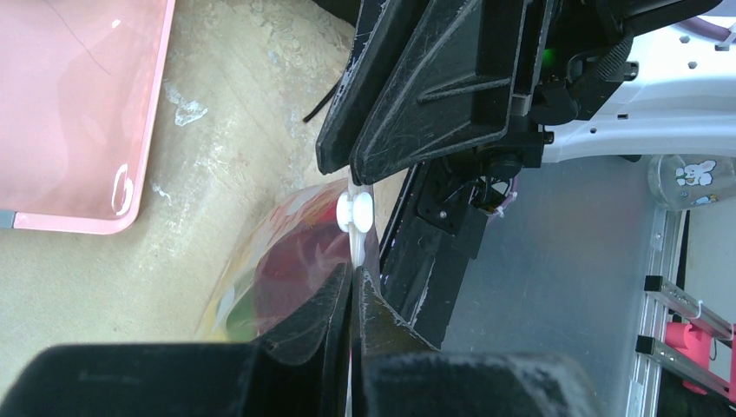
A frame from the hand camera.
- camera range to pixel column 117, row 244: 12.9 inches
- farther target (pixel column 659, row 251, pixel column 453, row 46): Pixel column 659, row 251
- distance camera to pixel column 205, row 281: 14.0 inches
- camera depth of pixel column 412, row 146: 5.6 inches
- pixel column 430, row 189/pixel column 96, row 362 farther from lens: Pixel column 430, row 189
